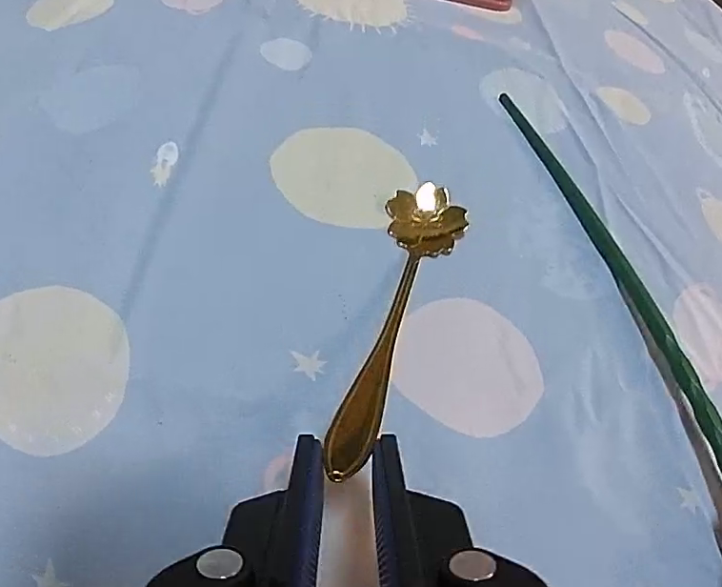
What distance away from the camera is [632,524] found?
15.1 cm

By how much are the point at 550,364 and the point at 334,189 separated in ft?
0.306

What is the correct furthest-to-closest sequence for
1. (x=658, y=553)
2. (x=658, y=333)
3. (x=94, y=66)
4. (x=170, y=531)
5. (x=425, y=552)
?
(x=94, y=66), (x=658, y=333), (x=658, y=553), (x=170, y=531), (x=425, y=552)

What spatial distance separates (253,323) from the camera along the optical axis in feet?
0.539

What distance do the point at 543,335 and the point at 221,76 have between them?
160mm

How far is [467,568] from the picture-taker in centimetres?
7.7

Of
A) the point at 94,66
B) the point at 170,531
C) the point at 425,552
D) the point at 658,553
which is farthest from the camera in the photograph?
the point at 94,66

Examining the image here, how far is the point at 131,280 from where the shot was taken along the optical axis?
163mm

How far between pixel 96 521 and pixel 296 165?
0.135 metres

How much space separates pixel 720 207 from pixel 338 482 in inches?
9.41

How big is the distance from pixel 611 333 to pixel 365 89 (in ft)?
0.461

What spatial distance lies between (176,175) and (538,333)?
0.431ft

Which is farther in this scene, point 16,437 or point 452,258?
point 452,258

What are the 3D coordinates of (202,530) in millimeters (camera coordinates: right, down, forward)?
(-38, 57, 129)

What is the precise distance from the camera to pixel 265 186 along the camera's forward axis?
0.195 metres

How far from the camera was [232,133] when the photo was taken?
0.206 meters

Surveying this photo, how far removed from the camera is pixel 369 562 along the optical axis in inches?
5.24

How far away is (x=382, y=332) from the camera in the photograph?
17.0cm

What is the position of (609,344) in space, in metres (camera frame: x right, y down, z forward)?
(0.085, 0.017, 0.188)

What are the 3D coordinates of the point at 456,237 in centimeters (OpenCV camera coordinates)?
(3.3, -1.9, 20.0)

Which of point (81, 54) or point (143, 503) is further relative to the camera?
point (81, 54)

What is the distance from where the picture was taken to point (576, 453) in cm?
16.2

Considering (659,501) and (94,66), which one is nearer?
(659,501)
